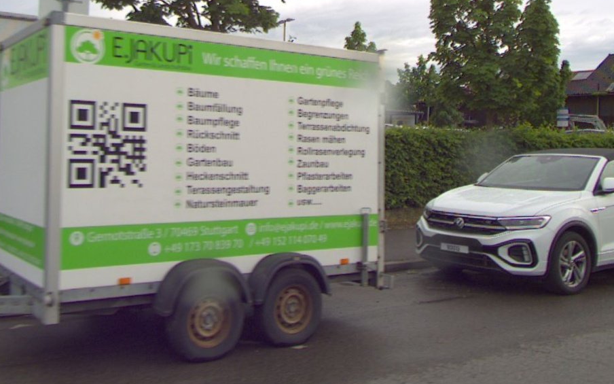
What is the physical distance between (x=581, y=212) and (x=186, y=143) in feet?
15.8

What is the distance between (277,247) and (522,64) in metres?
10.5

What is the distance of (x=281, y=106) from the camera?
537 cm

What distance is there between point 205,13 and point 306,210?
5.72m

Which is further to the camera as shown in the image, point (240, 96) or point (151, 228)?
point (240, 96)

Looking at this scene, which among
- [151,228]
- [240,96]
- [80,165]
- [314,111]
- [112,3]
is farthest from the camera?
[112,3]

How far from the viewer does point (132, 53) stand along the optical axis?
4.50 m

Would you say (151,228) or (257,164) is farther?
(257,164)

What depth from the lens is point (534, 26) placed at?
13.7 m

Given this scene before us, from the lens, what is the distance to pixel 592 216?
309 inches

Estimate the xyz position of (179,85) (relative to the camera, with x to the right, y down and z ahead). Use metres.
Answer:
(-0.93, -0.74, 4.75)

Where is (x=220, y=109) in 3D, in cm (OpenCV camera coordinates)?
(-67, -60, 505)

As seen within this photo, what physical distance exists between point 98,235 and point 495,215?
15.1ft

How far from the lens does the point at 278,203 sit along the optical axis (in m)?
5.37

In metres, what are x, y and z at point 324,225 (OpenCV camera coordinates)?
(0.13, 0.26, 5.68)

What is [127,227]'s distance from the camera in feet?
14.9

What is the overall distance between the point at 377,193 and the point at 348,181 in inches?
13.6

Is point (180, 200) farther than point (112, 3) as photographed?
No

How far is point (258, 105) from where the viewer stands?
5.22 metres

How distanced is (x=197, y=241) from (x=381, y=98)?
215 centimetres

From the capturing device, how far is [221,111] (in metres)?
5.00

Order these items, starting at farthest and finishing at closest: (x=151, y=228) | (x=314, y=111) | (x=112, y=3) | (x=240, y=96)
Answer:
(x=112, y=3)
(x=314, y=111)
(x=240, y=96)
(x=151, y=228)

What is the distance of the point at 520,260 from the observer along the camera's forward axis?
743cm
